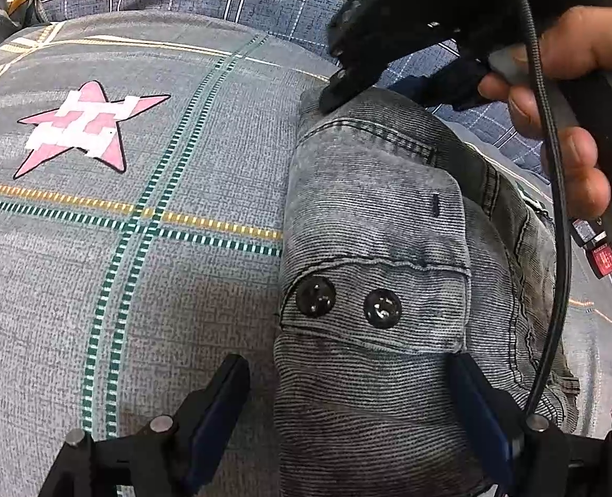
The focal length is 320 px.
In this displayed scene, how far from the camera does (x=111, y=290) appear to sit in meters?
0.125

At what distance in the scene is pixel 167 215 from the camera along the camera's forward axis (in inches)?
6.07

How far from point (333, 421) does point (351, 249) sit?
6.5 centimetres

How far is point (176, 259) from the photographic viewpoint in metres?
0.145

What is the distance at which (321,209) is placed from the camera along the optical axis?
0.461 feet

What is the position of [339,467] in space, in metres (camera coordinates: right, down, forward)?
(0.009, 0.072, 0.088)

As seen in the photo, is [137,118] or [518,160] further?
[518,160]

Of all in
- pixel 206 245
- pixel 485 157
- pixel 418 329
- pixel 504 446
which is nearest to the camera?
pixel 504 446

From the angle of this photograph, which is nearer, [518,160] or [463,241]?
[463,241]

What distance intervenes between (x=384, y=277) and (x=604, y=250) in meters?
0.549

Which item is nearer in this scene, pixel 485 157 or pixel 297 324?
pixel 297 324

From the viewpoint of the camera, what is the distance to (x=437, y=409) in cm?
10.5

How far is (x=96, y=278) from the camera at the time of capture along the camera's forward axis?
12.4 cm

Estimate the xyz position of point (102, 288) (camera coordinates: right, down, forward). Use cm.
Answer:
(-9.2, 1.6, 12.4)

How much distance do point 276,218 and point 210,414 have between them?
0.119 m

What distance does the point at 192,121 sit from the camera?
196 mm

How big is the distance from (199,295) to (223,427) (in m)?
0.068

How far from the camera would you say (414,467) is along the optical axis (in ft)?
0.286

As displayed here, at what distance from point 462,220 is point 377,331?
0.240 ft

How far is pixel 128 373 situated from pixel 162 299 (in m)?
0.037

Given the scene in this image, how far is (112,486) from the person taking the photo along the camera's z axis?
0.058 m

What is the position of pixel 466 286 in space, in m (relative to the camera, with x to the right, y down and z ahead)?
(0.071, 0.016, 0.130)

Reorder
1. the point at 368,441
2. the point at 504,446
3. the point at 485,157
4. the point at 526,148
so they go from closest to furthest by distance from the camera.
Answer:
the point at 504,446
the point at 368,441
the point at 485,157
the point at 526,148
